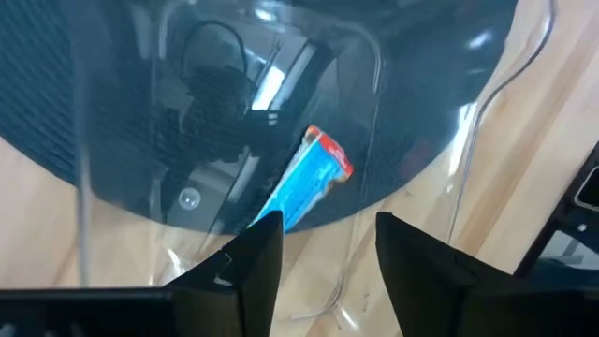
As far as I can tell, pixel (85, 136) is 6.7 inches from the camera.
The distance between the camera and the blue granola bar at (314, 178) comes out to 7.4 inches.
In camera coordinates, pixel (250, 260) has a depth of 2.7 inches.
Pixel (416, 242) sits 3.1 inches from the camera.
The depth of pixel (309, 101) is 8.1 inches.
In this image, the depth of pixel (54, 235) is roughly 7.2 inches.
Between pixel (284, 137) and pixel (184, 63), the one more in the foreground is pixel (184, 63).
